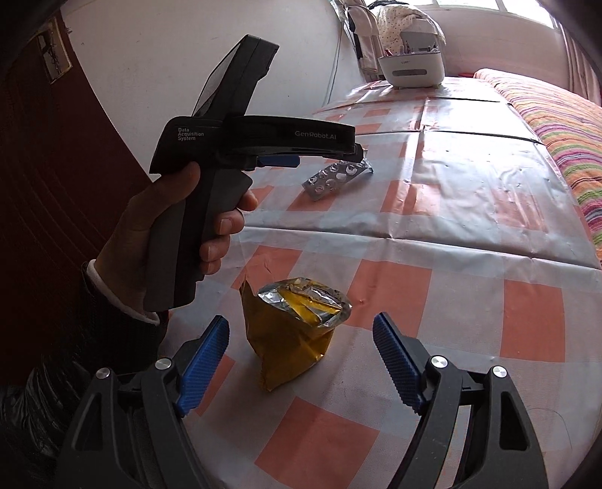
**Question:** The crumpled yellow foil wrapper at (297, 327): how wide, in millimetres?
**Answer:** Best guess: 54 mm.

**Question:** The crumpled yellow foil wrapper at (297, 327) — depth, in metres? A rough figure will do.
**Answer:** Somewhere near 0.11 m.

